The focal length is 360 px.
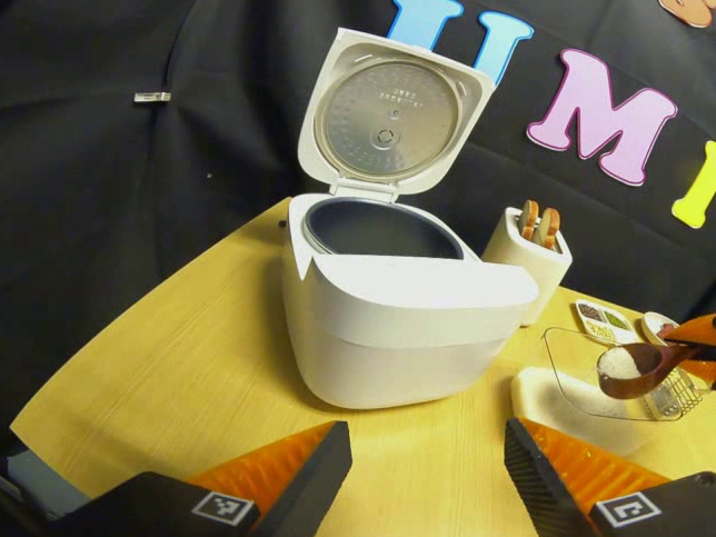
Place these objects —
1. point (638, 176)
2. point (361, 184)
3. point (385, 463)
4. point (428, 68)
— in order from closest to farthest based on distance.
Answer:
point (385, 463)
point (428, 68)
point (361, 184)
point (638, 176)

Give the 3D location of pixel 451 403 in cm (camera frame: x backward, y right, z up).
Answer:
(-38.9, 10.7, -18.5)

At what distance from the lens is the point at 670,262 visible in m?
0.72

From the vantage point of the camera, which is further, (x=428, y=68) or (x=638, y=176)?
(x=638, y=176)

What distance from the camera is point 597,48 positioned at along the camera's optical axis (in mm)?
520

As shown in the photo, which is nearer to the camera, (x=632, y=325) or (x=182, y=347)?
(x=182, y=347)

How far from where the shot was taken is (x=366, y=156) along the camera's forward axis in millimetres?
471

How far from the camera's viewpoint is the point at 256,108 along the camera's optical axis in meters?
0.74

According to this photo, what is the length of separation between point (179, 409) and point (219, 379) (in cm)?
6.5

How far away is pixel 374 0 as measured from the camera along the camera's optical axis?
58.2 cm

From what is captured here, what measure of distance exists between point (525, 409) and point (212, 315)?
0.42 m

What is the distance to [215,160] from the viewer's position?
80.5 cm

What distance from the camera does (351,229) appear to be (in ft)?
1.61

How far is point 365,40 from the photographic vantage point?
338mm

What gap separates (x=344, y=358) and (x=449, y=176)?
0.60 metres

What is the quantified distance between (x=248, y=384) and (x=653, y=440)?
0.58 meters

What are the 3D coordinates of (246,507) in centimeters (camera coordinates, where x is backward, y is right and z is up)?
(-7.7, -3.7, -7.7)

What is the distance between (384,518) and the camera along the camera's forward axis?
0.790 feet

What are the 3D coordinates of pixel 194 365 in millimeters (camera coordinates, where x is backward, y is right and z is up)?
(-361, -191, -122)

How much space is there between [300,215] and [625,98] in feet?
2.58

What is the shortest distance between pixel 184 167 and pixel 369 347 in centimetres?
78.6

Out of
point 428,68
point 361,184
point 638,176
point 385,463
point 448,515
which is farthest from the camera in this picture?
point 638,176
